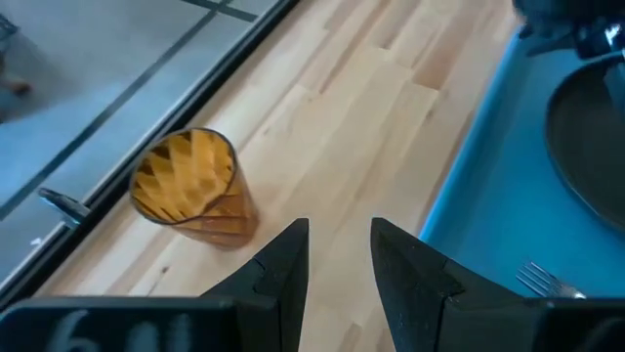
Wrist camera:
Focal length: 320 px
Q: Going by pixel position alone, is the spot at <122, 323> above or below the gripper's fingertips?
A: Below.
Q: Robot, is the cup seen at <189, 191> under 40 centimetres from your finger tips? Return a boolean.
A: True
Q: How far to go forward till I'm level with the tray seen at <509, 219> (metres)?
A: About 0.188 metres.
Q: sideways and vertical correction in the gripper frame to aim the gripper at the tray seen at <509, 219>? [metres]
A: 0.185 metres to the right, 0.091 metres down.
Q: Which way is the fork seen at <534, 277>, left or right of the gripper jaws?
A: Right.
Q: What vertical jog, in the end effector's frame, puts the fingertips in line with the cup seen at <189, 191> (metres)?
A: 0.068 metres down.
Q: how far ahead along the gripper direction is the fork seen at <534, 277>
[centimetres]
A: About 14.5 centimetres.
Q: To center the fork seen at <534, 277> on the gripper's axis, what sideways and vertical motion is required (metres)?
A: 0.192 metres to the right, 0.128 metres down.
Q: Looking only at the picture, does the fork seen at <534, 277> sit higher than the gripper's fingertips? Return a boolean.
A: False.
